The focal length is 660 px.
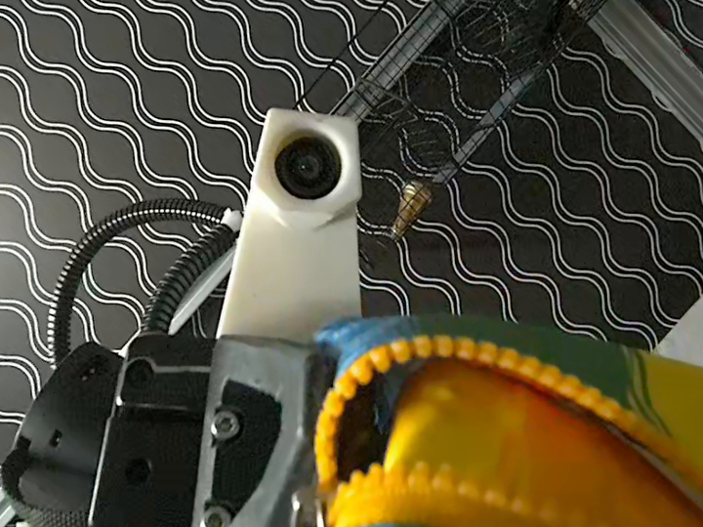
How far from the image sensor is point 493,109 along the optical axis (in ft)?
2.189

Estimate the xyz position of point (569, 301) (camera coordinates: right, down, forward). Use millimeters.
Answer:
(244, 37, 744)

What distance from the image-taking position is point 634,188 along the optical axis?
2.417ft

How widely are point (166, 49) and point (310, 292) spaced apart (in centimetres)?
54.6

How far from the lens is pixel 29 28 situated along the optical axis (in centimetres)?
66.0

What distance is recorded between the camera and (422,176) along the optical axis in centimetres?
71.5

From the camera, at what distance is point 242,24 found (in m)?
0.680

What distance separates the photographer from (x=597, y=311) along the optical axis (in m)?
0.747

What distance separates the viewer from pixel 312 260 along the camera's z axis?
212mm

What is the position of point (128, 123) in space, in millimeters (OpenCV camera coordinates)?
(-236, -140, 680)

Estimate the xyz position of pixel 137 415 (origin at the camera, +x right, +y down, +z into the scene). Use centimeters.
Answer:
(-5.9, 3.8, 18.2)

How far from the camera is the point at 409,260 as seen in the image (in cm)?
72.5

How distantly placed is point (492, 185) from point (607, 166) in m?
0.133

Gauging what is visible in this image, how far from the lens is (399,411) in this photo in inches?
3.84

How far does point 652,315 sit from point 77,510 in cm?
68.1

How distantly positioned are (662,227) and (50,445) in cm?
68.8
